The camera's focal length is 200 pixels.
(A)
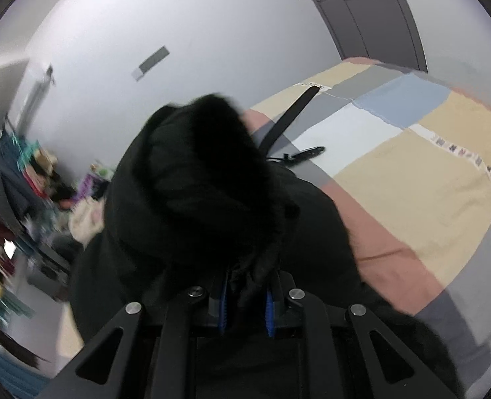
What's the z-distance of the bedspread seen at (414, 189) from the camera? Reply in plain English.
Around 0.218 meters.

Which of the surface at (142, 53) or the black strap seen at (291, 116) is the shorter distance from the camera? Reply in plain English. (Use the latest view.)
The closer one is the black strap seen at (291, 116).

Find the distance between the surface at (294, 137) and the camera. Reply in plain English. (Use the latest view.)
0.451 meters or so.

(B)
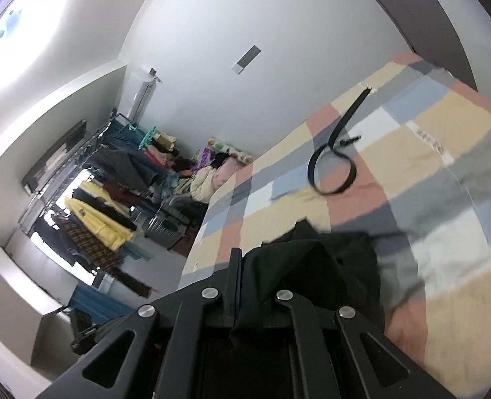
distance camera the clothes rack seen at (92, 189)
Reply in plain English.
1.405 meters, roughly.

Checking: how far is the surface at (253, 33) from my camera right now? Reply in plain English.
Close to 1.375 meters.

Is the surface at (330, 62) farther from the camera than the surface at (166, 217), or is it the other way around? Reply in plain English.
The surface at (166, 217) is further.

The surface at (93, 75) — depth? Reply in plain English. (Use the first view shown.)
Roughly 1.093 meters from the viewpoint.

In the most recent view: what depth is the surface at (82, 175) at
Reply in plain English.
Roughly 1.691 meters.

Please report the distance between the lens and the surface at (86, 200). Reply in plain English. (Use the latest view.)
The camera is 1.307 meters from the surface at (86, 200).

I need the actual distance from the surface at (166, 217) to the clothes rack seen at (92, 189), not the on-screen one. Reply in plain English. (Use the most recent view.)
Roughly 0.956 meters.

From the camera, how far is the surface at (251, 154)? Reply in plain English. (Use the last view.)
2.414 meters.

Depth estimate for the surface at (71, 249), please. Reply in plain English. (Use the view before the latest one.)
Depth: 1.324 meters.

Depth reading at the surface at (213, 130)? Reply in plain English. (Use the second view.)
2.289 meters from the camera.

